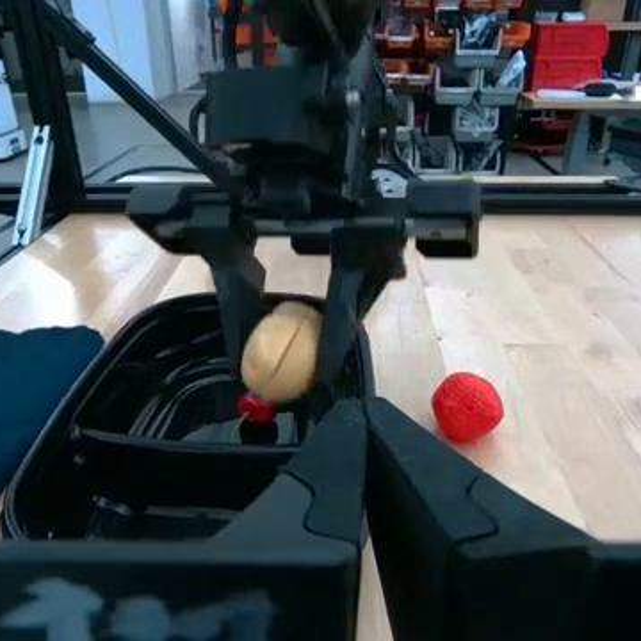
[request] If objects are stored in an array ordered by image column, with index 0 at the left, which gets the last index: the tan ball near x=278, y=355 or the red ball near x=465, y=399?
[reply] the red ball
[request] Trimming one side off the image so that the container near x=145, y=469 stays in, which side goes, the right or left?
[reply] right
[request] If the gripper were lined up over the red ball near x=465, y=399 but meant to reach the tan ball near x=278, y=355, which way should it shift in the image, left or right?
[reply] left
